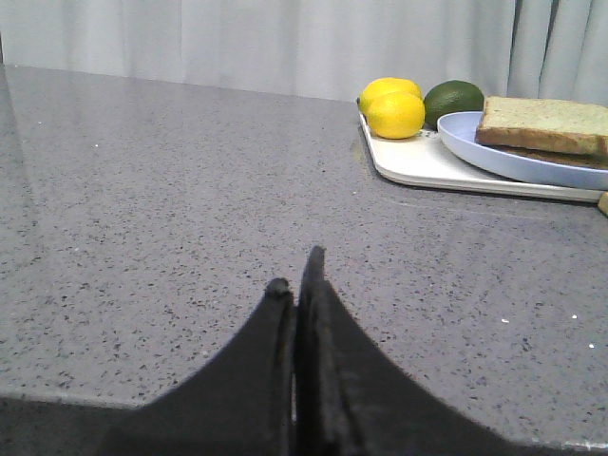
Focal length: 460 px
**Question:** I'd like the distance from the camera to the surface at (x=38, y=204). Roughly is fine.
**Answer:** About 13 inches

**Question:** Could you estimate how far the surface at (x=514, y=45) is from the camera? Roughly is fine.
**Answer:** About 29 inches

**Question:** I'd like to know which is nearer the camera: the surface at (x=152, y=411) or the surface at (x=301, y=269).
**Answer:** The surface at (x=152, y=411)

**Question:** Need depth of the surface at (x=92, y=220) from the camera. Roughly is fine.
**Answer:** About 13 inches

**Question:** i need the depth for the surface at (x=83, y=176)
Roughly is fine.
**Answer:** About 15 inches

